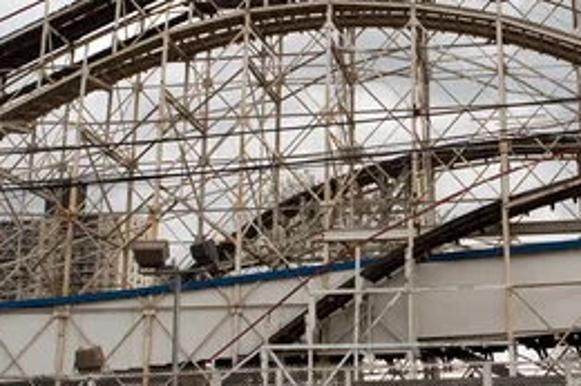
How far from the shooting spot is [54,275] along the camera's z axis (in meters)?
35.2

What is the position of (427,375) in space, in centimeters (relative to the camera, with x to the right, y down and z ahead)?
(337, 448, 2627)

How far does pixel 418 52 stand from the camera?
96.7 feet

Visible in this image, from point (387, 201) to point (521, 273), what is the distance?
410cm

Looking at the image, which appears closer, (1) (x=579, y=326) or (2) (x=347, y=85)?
(1) (x=579, y=326)

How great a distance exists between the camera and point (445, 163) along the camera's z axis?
3058cm

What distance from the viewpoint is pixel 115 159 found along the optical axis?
3073cm

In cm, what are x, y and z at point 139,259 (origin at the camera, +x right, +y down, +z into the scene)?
(-328, 146, 2425)

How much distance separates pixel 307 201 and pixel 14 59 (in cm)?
987

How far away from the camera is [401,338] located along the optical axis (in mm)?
26342

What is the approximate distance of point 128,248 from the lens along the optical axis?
1113 inches

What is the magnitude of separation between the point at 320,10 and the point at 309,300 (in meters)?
8.86

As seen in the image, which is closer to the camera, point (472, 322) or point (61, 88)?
point (472, 322)

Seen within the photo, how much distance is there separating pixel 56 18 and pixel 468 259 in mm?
14416

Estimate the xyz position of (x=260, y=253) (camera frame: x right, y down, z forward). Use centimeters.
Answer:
(-81, 167, 3036)

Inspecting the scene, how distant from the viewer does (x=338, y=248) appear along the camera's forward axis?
2934cm

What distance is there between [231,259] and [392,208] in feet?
15.9

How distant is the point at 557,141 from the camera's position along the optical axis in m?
27.7

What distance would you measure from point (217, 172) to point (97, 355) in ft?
17.6

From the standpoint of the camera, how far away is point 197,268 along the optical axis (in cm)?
2648

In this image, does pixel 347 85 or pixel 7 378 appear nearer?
pixel 7 378
